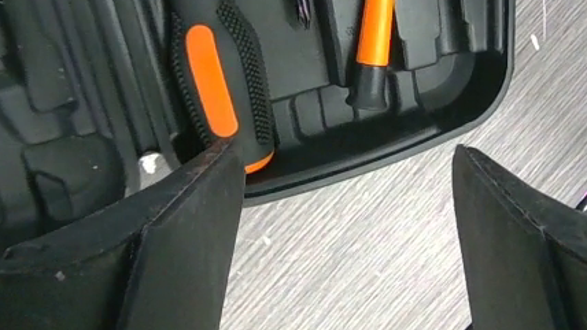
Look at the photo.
**Quick one: lateral offset from the jaws to the large screwdriver located at [218, 55]?**
4.4 cm left

**How much further along its pointing direction must the tool tip go to reach the level of the large screwdriver located at [218, 55]?**
4.1 cm

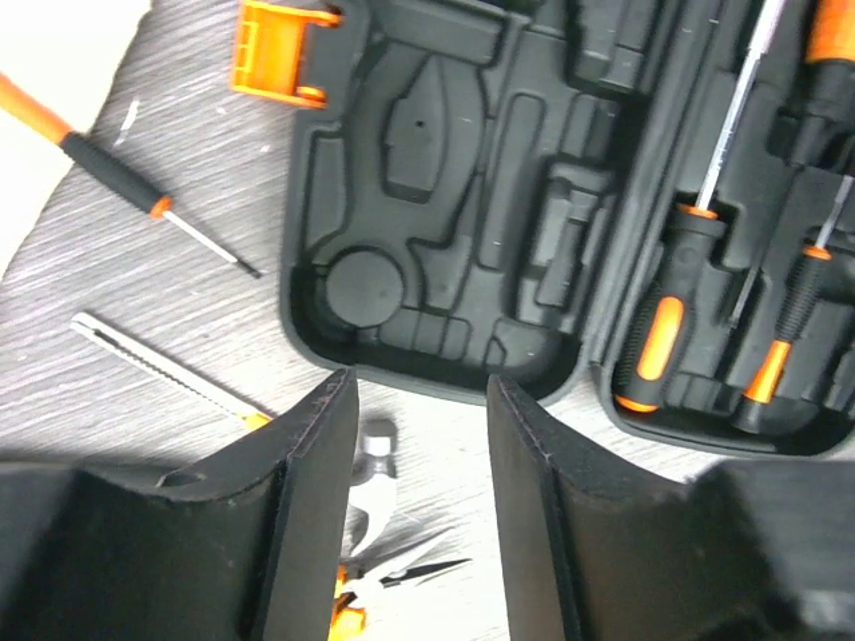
**Quick one: lateral offset from the jaws to the small screwdriver located at [815, 259]?**
18.2 cm right

**How much further along its pointing direction must the tool tip go to reach the level of the tool case located at [494, 163]?**
12.6 cm

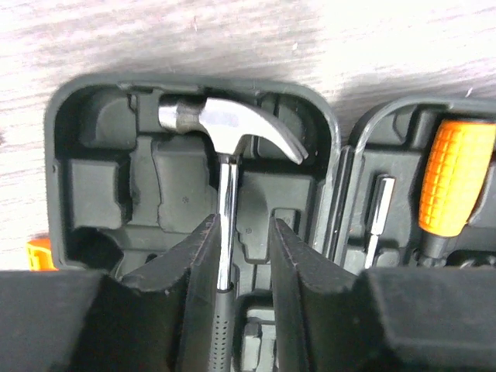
**Quick one: lateral offset from the jaws to the hammer located at [229, 122]?**
0.7 cm left

**How much further along its pointing direction must the tool tip go to reach the level of the black plastic tool case located at [132, 185]?**
2.9 cm

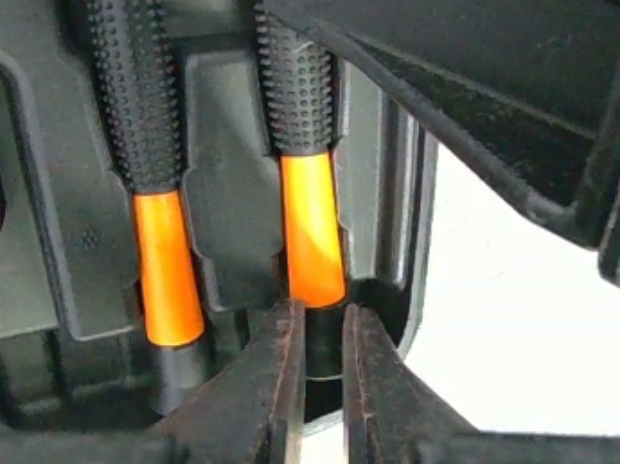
**Quick one: lateral offset from the jaws to the small screwdriver located at [297, 81]?**
0.3 cm left

**How much further along its pointing direction must the tool tip go to reach the level of the small screwdriver located at [297, 81]?**
1.8 cm

